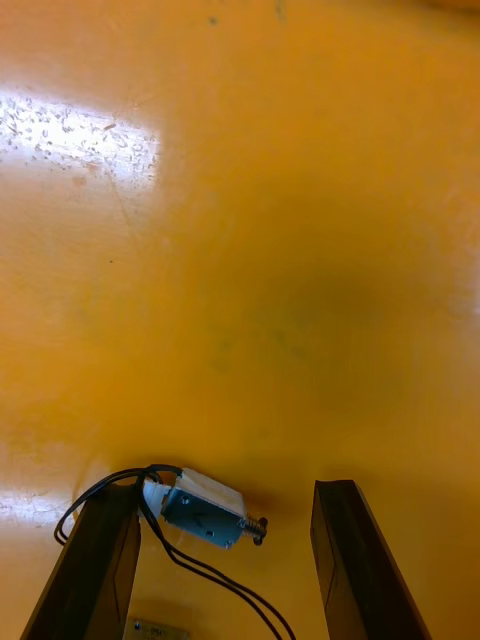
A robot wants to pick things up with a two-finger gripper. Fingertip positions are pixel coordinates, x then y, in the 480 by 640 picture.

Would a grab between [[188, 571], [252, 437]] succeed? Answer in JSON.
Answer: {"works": true}

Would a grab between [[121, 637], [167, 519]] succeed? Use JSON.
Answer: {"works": false, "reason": "misses"}

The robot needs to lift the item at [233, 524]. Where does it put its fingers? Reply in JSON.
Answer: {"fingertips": [[183, 556], [223, 442]]}

